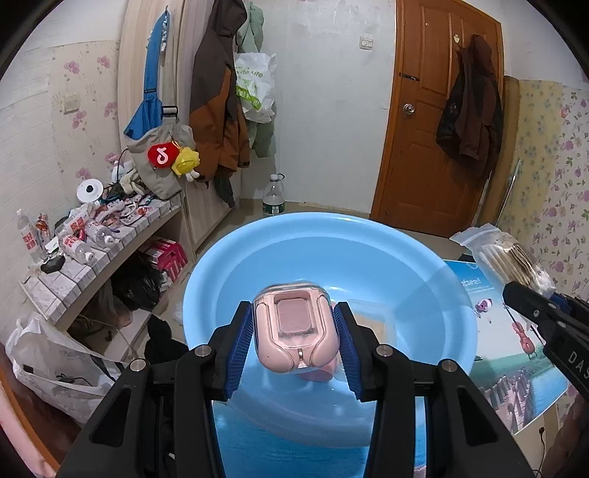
Order the spot at (115, 250) and the spot at (256, 163) by distance to the camera: which is closest? the spot at (115, 250)
Is the light blue basin located at (423, 279) more remote from the camera than the pink earbud case located at (295, 327)? yes
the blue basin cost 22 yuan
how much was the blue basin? 22 yuan
At what distance from the camera does the spot at (302, 141) appear? 141.3 centimetres
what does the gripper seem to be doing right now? holding a pink case over a basin
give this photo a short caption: gripper with a pink case above a blue tub
Between the spot at (422, 290) and the spot at (190, 359), which is further from where the shot was taken? the spot at (422, 290)
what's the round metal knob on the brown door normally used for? opening and closing the door
